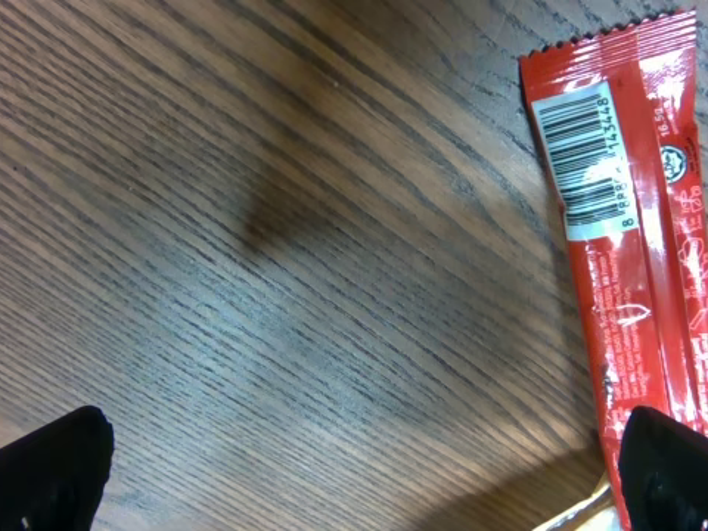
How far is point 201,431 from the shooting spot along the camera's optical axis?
15.3cm

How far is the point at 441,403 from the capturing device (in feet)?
0.461

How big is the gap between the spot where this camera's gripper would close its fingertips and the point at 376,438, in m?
0.056

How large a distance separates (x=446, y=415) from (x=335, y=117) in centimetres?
9.0

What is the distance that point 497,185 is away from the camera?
0.115m

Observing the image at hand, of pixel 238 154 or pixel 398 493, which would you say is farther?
pixel 398 493

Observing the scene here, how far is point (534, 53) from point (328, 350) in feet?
0.298

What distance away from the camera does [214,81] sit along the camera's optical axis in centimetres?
11.3

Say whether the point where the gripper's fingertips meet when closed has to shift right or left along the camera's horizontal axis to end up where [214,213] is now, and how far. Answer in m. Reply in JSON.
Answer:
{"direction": "left", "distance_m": 0.036}

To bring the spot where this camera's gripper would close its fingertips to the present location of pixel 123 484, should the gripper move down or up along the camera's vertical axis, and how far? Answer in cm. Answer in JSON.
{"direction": "down", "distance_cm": 4.2}

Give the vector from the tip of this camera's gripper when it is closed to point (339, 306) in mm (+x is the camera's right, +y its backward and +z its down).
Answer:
(-4, -36, -23)

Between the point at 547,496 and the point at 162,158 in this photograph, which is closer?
the point at 162,158

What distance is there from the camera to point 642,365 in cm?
11.9

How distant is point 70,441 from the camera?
0.083m

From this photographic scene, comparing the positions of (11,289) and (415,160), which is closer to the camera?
(415,160)

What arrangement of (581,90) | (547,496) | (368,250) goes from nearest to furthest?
(581,90)
(368,250)
(547,496)

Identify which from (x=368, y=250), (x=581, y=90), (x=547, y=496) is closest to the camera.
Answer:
(x=581, y=90)

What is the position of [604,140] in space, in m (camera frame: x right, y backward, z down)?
(0.055, -0.105, -0.028)

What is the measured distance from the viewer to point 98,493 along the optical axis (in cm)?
9.2

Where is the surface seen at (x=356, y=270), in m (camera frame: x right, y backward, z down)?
(0.001, -0.127, 0.001)

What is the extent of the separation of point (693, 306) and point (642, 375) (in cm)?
2.1

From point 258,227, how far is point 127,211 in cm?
3.5

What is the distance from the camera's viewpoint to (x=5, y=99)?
0.391 feet

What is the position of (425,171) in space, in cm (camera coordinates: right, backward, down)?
(1.7, -11.6, -2.3)

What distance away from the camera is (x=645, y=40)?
0.326 ft

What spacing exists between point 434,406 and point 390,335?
0.027 meters
